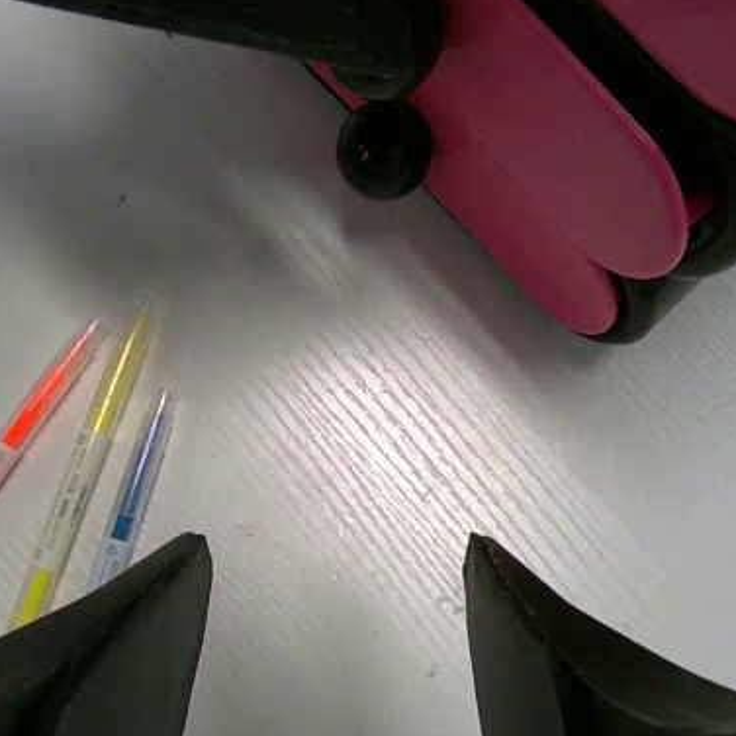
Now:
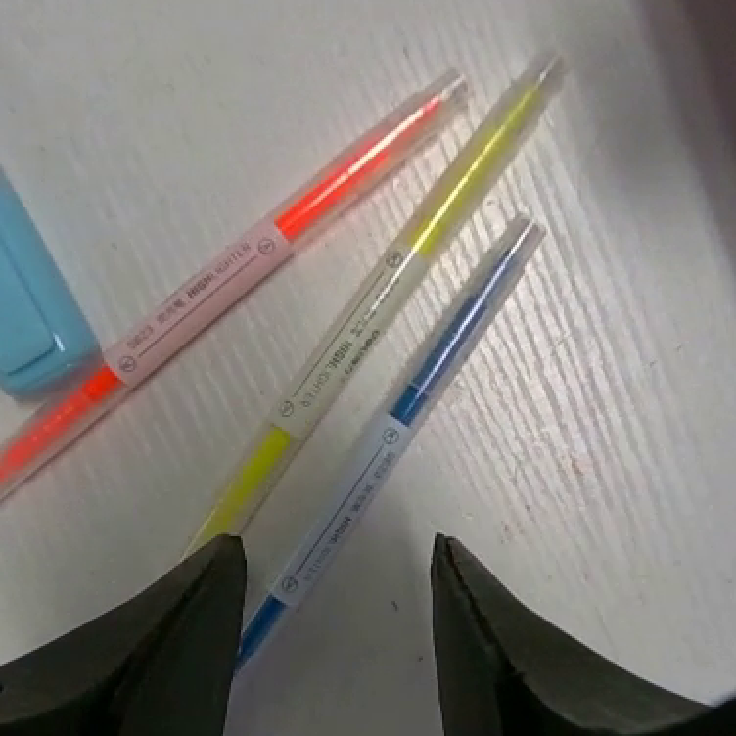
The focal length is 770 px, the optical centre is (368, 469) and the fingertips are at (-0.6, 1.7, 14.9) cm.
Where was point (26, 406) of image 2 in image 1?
out of view
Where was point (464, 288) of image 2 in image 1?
[137, 442]
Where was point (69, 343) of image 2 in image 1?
out of view
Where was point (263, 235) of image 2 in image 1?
out of view
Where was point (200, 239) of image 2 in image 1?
out of view
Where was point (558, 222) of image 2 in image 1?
[186, 384]
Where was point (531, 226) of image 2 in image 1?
[167, 391]
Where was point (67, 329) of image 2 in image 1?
out of view
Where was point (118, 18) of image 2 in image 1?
out of view
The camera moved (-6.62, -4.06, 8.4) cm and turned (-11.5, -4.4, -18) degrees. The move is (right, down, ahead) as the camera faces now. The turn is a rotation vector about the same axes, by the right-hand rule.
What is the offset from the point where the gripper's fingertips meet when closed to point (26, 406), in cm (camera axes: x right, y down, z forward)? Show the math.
Same point in image 1: out of view, so can't triangulate
Depth ~ 17.9 cm
Right of the camera = (x - centre x) * depth / focal length = (26 - 368) * 17.9 / 770 = -8.0 cm
Down from the camera = (y - centre y) * depth / focal length = (406 - 469) * 17.9 / 770 = -1.5 cm
Offset = (right, down, depth) - fingertips = (-8.0, -1.5, 17.9) - (-0.6, 1.7, 14.9) = (-7.4, -3.2, 3.0) cm
Between the fingers? no
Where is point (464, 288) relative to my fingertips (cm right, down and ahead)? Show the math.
Same point in image 1: (137, 442)
Lens distortion: small
Corrected for the turn = (137, 442) rotated by (11.5, 4.4, 18) degrees = (236, 225)
Disparity in x = 236 - 464 = -228 px
Pixels from centre = 236 - 368 = -132 px
Depth = (focal length * move right - pixels from centre * move ahead) / disparity = (770 * (-6.62) - (-132) * 8.4) / (-228) = (-5097.4 - (-1108.8)) / (-228) = -3988.6 / (-228) = 17.5 cm
Right of the camera = (x - centre x) * depth / focal length = (464 - 368) * 17.5 / 770 = 2.2 cm
Down from the camera = (y - centre y) * depth / focal length = (288 - 469) * 17.5 / 770 = -4.1 cm
Offset = (right, down, depth) - fingertips = (2.2, -4.1, 17.5) - (-0.6, 1.7, 14.9) = (2.8, -5.8, 2.6) cm
Between the fingers? no
